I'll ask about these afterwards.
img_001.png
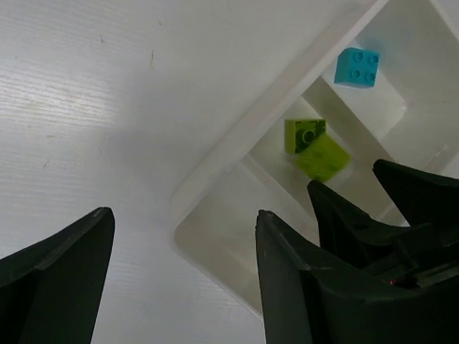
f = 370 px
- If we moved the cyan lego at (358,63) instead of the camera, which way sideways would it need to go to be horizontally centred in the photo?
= left
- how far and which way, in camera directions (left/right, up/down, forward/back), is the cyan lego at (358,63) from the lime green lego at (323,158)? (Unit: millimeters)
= 31 right, 87 up, 4 back
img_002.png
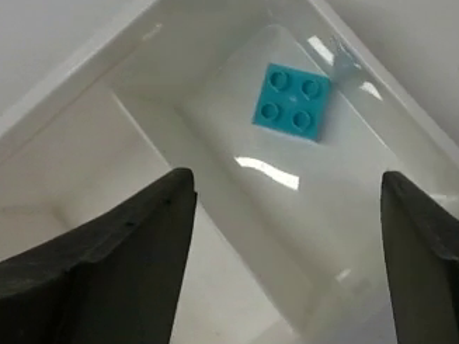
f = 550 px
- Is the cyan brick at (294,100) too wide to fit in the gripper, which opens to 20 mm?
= Yes.
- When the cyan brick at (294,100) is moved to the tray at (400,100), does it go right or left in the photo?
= right
